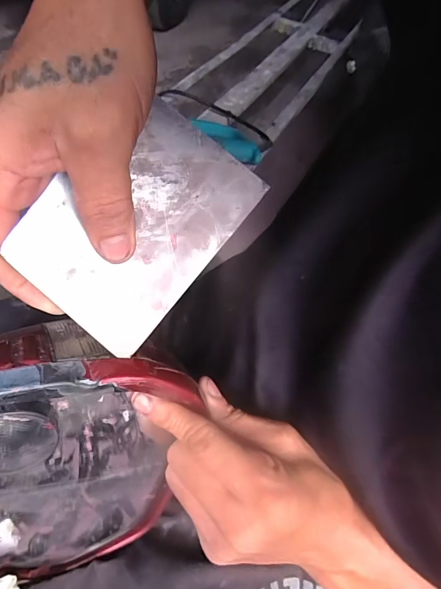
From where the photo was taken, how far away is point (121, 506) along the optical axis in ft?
0.865

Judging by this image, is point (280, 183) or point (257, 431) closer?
point (257, 431)

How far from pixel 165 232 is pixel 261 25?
1156mm

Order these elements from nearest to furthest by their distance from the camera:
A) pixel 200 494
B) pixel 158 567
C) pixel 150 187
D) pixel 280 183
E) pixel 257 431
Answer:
pixel 150 187 → pixel 200 494 → pixel 257 431 → pixel 158 567 → pixel 280 183

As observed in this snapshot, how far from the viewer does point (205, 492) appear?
209 millimetres

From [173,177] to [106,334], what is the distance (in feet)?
0.290

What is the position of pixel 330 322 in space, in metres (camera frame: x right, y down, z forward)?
(0.061, 0.018, 0.248)

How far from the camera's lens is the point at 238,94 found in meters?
0.843

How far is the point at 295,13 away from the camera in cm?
147.9

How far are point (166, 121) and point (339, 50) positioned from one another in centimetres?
109.8

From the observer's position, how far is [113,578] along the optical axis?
0.264 metres

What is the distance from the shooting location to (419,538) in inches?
9.10

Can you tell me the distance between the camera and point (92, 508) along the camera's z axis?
24.9 cm

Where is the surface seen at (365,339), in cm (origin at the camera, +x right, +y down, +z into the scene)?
(7.5, 2.6, 23.1)

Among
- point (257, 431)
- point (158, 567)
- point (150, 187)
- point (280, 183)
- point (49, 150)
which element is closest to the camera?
point (49, 150)

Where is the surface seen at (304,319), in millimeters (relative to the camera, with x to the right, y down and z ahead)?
(48, 16, 256)

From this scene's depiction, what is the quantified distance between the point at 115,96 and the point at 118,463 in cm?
22.1

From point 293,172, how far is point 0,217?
1.212 m

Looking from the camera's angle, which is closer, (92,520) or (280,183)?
(92,520)

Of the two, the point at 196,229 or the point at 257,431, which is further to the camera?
the point at 257,431

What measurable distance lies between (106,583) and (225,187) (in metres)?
0.291

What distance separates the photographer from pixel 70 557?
268mm

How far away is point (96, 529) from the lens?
263 millimetres
